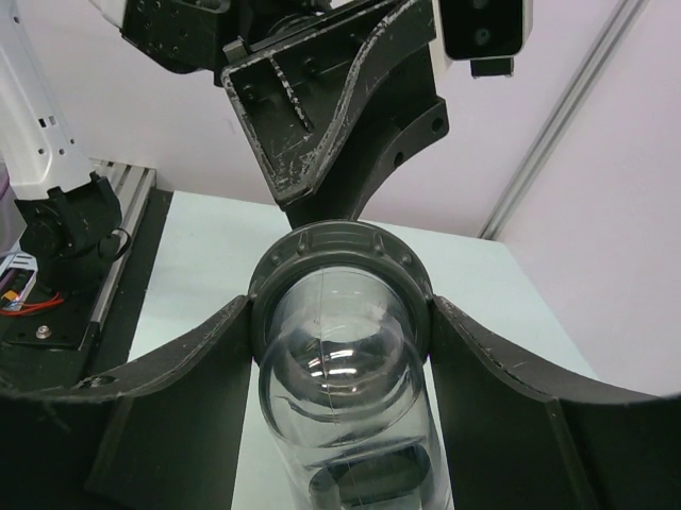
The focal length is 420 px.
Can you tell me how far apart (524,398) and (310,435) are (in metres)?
0.070

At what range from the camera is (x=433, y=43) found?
227 mm

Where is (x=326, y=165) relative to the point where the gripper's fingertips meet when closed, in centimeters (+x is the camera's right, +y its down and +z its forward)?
(-0.6, -5.2, 0.9)

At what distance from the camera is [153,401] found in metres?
0.068

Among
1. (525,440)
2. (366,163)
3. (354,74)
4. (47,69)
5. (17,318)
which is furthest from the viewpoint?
(47,69)

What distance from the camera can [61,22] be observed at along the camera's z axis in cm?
59.6

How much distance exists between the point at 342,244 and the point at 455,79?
70.3cm

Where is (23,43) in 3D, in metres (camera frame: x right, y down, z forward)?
(-0.291, -0.195, 0.373)

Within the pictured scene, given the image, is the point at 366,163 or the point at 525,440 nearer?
the point at 525,440

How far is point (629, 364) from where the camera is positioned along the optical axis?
0.615 metres

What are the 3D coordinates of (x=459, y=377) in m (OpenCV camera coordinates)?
(0.030, 0.031, 0.108)

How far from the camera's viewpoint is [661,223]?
1.963 feet

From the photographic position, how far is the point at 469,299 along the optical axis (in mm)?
734

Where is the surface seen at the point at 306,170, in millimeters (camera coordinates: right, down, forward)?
(-14, -32, 154)

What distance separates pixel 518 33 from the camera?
8.57 inches

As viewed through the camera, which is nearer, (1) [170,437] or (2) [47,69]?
(1) [170,437]

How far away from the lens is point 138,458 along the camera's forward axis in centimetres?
6.3

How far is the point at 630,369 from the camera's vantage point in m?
0.612

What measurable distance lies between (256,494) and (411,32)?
0.405 metres

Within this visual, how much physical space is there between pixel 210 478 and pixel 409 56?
0.682ft

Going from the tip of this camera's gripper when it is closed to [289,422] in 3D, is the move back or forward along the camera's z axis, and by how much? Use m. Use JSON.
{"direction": "back", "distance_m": 0.029}

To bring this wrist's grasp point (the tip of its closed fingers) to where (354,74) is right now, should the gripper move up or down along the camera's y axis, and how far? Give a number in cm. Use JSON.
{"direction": "up", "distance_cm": 9.6}

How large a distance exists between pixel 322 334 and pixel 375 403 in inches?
0.96

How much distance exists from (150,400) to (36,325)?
49.7cm

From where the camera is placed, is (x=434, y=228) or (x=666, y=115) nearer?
(x=666, y=115)

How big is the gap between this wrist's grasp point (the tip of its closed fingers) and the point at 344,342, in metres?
0.029

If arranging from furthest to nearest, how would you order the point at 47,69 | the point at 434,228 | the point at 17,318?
the point at 434,228 > the point at 47,69 > the point at 17,318
